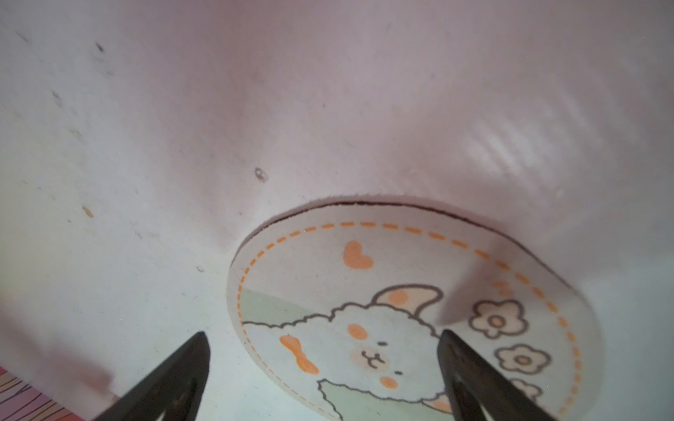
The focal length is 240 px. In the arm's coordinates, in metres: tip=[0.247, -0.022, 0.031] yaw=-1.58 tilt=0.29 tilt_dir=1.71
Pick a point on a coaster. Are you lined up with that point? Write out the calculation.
Coaster: at (352, 281)
Where the gripper would land: (343, 300)
Error right in the picture ≈ 0.003 m
Error up in the picture ≈ 0.013 m
Picture right, in the arm's axes = (cos(yaw), sin(yaw)) = (cos(-1.58), sin(-1.58)) = (-0.009, -1.000)
Picture up, in the arm's axes = (-sin(yaw), cos(yaw)) = (1.000, -0.009)
Move = error right * picture right + error up * picture up = 0.003 * (-0.009, -1.000) + 0.013 * (1.000, -0.009) = (0.013, -0.003) m
New position = tip + move = (0.247, -0.022) + (0.013, -0.003) = (0.260, -0.025) m
Distance to move = sqrt(0.013^2 + (-0.003)^2) = 0.013 m
Lined up (within 0.02 m)? 0.013 < 0.02, so yes
